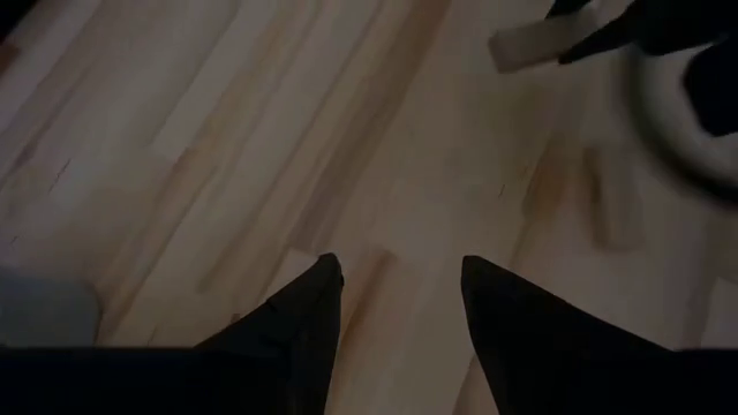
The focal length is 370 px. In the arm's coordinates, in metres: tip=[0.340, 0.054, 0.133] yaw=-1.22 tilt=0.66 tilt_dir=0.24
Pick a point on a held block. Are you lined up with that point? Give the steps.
Held block: at (531, 46)
Where the gripper would land if it went straight down: (372, 305)
Offset right in the picture ≈ 0.100 m
Offset up in the picture ≈ 0.160 m
Picture right, in the arm's axes = (cos(yaw), sin(yaw)) = (cos(-1.22), sin(-1.22)) = (0.344, -0.939)
Picture up, in the arm's axes = (-sin(yaw), cos(yaw)) = (0.939, 0.344)
Move = offset right × picture right + offset up × picture up = 0.100 × (0.344, -0.939) + 0.160 × (0.939, 0.344) = (0.185, -0.039) m
New position = tip + move = (0.340, 0.054) + (0.185, -0.039) = (0.525, 0.015) m
Length of the move = √(0.185² + (-0.039)²) = 0.189 m
Lined up (within 0.02 m)? 0.189 ≥ 0.02, so no
